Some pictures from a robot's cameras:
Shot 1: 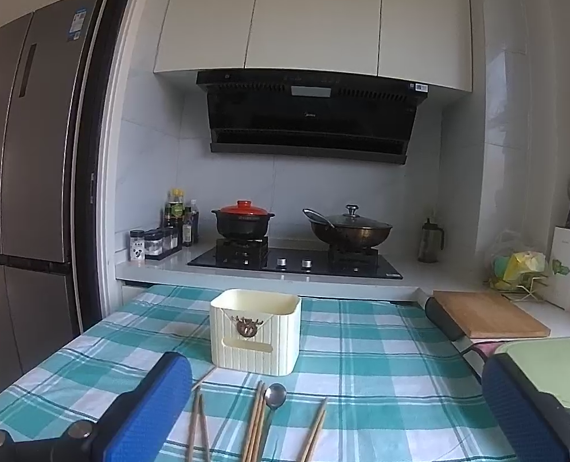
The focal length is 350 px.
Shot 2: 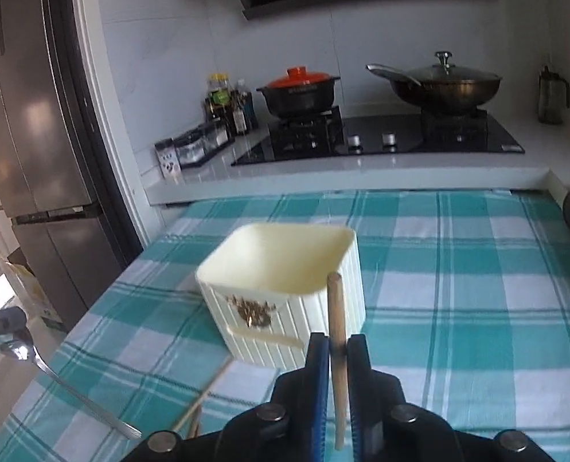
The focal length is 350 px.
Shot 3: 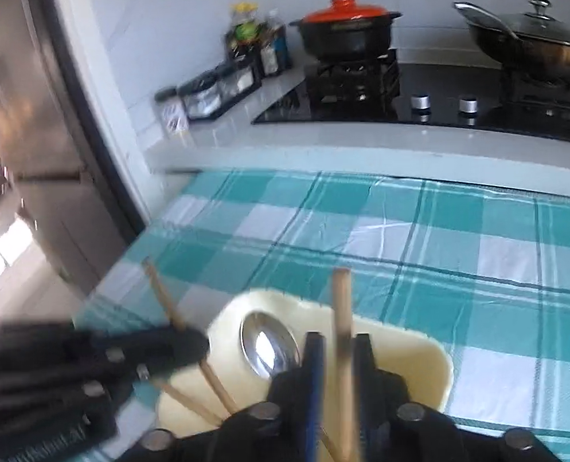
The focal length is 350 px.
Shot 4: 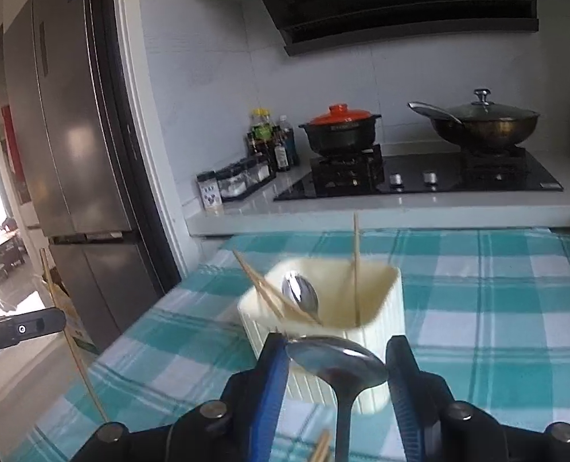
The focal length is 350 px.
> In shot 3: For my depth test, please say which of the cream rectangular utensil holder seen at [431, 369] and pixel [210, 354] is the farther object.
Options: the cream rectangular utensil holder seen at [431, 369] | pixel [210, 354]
pixel [210, 354]
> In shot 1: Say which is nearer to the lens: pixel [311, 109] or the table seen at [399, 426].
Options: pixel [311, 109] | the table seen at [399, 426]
the table seen at [399, 426]
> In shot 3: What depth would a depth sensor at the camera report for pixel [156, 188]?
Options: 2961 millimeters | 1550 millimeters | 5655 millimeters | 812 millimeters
812 millimeters
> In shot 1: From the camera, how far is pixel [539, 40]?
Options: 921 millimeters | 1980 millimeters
921 millimeters
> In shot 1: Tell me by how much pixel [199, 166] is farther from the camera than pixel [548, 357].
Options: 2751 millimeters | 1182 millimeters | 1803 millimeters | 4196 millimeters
1182 millimeters
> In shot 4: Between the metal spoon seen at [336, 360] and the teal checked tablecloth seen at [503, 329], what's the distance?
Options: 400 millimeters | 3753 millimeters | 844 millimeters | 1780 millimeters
400 millimeters
